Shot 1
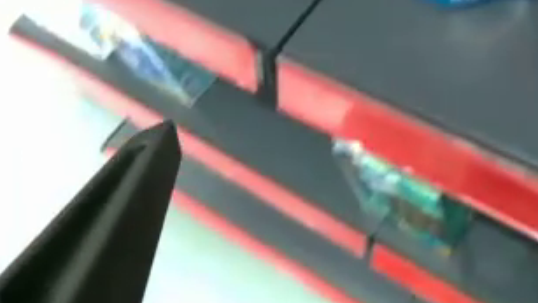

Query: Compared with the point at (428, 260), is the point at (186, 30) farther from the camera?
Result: Nope
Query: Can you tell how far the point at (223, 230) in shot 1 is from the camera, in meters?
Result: 1.27m
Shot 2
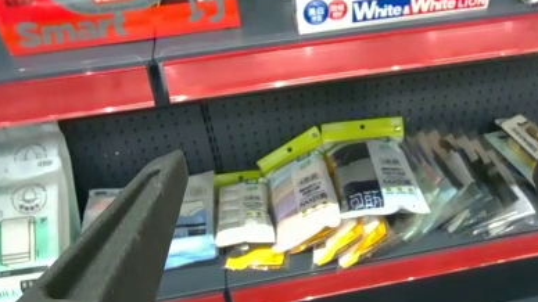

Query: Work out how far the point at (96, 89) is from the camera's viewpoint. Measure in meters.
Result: 0.48m
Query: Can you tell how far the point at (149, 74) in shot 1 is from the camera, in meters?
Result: 0.96m
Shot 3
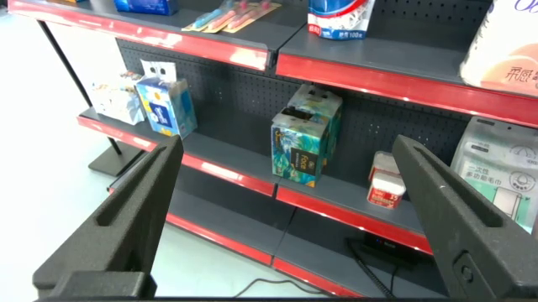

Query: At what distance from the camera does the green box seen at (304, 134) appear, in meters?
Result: 0.67m
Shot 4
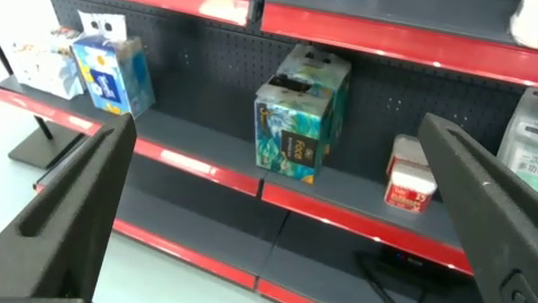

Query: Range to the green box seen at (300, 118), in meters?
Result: 0.68m
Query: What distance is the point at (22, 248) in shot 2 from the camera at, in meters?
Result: 0.78m
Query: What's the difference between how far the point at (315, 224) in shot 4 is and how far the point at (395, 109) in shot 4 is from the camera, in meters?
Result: 0.27m
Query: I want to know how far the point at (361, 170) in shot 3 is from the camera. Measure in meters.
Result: 0.83m
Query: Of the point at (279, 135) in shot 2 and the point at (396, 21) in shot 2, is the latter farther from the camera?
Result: Nope
